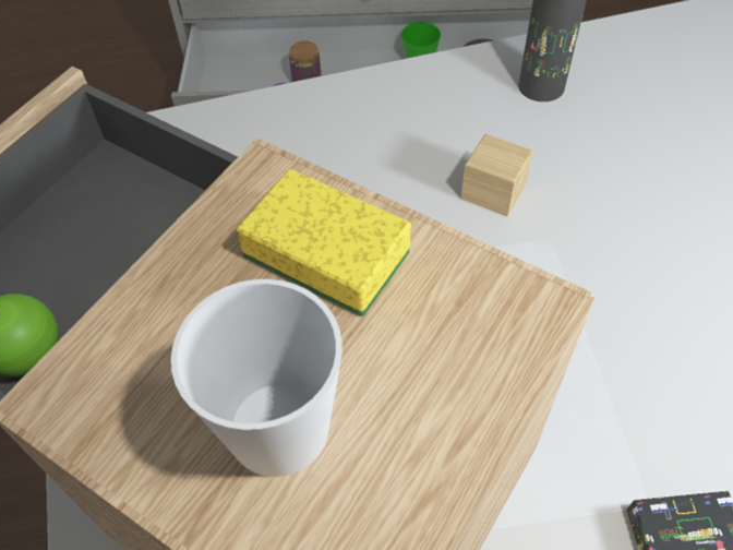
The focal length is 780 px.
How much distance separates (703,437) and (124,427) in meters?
0.540

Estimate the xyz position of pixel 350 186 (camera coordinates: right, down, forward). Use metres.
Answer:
(-0.012, -0.068, 0.594)

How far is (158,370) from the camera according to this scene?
50.6 cm

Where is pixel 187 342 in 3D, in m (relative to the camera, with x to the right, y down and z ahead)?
(-0.096, 0.036, 0.413)

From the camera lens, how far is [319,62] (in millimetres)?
1722

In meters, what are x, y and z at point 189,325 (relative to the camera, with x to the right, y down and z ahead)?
(-0.095, 0.027, 0.412)

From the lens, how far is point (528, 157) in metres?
0.878

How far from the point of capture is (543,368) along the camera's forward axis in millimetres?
502

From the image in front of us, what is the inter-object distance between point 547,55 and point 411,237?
49.3cm

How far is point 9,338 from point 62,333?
6.6 centimetres

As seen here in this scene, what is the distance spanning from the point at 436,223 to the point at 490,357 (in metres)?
0.115

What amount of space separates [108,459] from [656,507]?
46.7 centimetres

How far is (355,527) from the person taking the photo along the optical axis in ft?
1.461

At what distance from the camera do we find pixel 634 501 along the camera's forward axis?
0.687 m

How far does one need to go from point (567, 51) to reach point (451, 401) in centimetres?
61.1

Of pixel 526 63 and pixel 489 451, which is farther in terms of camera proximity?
pixel 526 63

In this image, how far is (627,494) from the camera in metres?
0.717

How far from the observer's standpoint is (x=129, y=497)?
45.8cm

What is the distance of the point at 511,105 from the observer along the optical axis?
1013 mm
